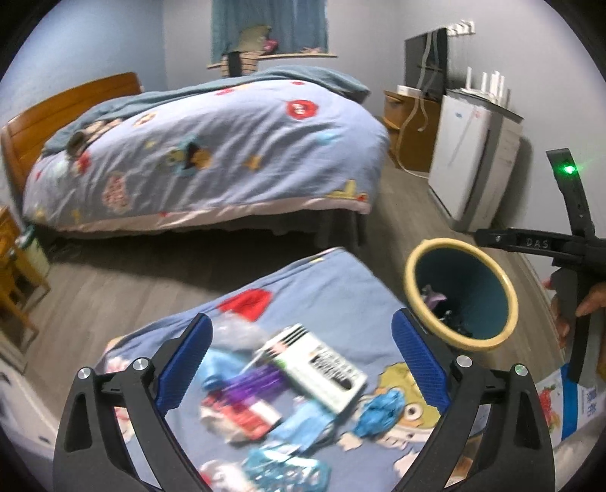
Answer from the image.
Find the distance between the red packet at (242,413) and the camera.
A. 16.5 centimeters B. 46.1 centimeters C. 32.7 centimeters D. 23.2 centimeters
D.
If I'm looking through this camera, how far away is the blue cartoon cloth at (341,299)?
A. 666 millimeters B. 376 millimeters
B.
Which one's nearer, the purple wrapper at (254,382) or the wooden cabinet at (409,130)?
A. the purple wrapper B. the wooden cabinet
A.
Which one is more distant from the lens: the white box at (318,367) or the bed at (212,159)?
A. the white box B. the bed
B.
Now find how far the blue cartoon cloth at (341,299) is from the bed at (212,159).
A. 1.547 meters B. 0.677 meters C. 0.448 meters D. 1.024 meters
C.
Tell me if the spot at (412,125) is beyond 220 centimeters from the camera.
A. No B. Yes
A.
